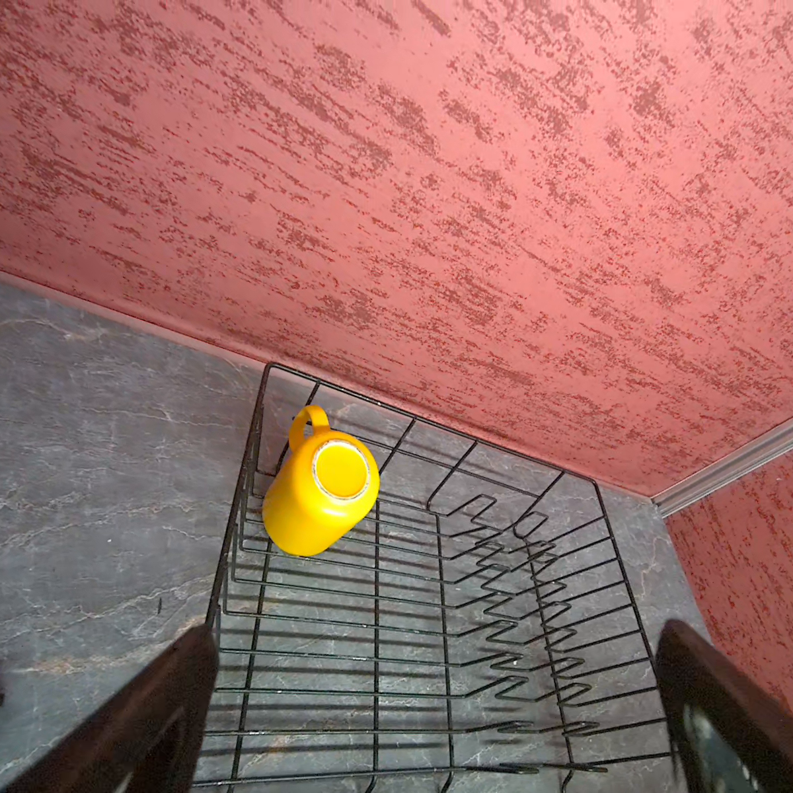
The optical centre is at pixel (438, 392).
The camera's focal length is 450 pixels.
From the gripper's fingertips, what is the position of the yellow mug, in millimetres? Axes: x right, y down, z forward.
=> [-88, 22, 262]
